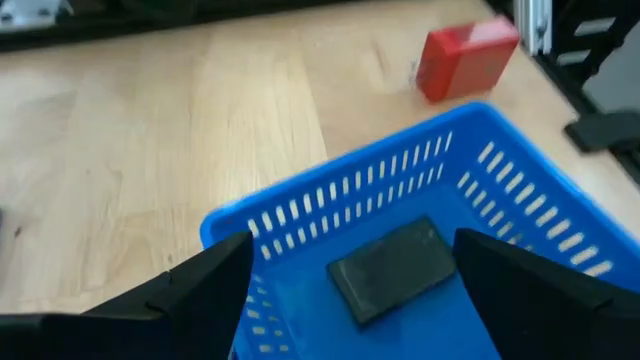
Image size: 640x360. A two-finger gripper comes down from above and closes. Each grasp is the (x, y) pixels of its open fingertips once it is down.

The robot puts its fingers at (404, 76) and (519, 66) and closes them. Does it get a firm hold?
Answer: Yes

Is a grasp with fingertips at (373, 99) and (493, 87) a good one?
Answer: No

